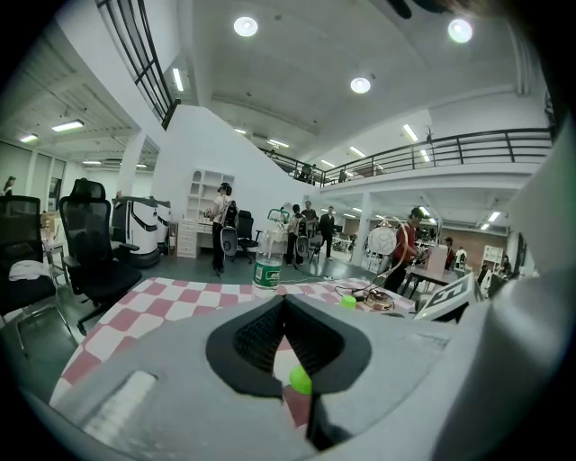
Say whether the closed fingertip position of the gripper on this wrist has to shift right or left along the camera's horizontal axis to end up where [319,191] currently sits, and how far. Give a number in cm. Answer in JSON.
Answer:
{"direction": "right", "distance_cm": 158.7}

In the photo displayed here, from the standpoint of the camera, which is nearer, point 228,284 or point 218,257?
point 228,284

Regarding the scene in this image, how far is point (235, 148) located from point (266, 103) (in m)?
3.705

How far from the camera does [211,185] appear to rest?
274.9 cm

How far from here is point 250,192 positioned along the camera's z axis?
326.2cm

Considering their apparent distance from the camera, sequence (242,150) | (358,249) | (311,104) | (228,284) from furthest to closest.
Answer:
1. (311,104)
2. (358,249)
3. (242,150)
4. (228,284)

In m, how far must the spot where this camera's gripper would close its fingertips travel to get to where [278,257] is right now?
0.316

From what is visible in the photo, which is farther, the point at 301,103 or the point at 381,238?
the point at 301,103

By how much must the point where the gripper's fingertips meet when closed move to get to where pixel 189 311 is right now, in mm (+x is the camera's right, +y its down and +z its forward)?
(-283, 192, 205)

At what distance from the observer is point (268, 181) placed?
345.3 cm

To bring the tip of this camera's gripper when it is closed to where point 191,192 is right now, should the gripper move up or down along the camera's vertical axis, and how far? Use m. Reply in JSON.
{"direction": "up", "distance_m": 0.859}

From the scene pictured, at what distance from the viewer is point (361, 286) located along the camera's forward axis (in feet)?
2.316

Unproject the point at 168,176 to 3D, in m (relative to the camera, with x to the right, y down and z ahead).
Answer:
(-2.590, -1.182, 2.429)

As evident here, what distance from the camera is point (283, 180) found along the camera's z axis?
3.656 metres

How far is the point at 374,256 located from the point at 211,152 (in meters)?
5.555

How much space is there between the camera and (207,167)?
2.754 meters

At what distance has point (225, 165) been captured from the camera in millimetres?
2921

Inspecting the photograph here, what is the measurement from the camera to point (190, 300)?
36.7 centimetres

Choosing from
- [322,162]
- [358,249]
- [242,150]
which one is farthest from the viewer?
[322,162]

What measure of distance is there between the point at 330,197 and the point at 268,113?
466.6 cm

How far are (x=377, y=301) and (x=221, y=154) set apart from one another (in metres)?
3.674

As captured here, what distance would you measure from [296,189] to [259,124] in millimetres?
5004

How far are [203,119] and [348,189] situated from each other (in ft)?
15.859

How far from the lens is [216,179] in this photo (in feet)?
9.268

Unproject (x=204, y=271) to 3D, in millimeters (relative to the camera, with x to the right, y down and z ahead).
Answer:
(-1319, 725, 2046)

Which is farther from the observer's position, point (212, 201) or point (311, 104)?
point (311, 104)

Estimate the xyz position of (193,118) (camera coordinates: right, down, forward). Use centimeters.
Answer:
(-222.9, -271.6, 243.8)
